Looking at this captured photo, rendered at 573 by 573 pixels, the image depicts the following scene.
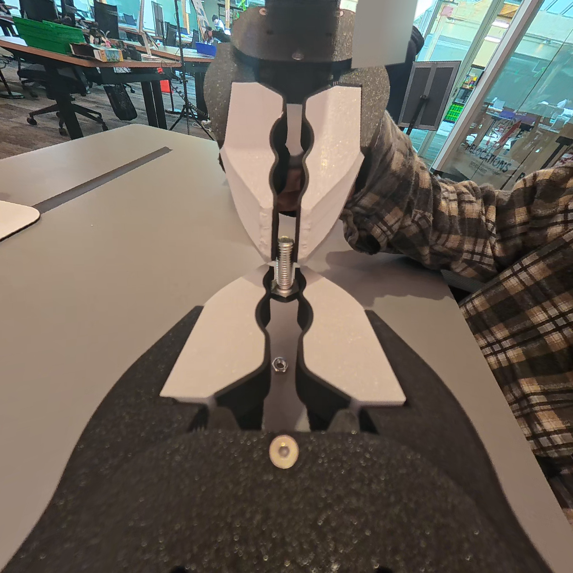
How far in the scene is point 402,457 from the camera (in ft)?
0.161

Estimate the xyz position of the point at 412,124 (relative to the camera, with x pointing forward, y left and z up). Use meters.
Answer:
(1.478, -0.774, 0.996)

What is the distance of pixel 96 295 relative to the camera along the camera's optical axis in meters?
0.245

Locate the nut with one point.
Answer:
(276, 368)

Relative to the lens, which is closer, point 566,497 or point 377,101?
point 377,101

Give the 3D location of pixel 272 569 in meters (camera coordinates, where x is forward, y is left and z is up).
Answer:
(0.036, 0.002, -0.043)

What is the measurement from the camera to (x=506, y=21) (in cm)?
330.3

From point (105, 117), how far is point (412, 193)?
4204 mm

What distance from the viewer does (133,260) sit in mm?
289

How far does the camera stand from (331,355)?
0.076m

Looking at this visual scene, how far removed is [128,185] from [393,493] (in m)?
0.521

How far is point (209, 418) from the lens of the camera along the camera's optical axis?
62 millimetres

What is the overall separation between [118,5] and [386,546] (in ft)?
27.355

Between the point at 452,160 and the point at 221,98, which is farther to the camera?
the point at 452,160

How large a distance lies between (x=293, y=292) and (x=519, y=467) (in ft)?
0.805

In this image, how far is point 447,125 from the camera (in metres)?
4.220

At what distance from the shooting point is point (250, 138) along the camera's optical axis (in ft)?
0.357

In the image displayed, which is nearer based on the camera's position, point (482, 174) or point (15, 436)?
point (15, 436)
